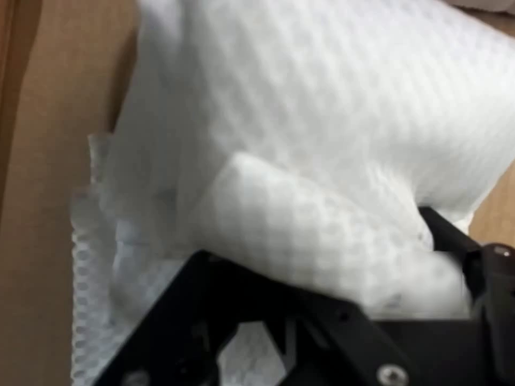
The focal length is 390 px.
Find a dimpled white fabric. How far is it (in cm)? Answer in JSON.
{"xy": [325, 114], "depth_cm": 10.5}
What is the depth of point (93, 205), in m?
0.168
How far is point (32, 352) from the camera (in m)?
0.185
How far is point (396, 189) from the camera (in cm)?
12.1
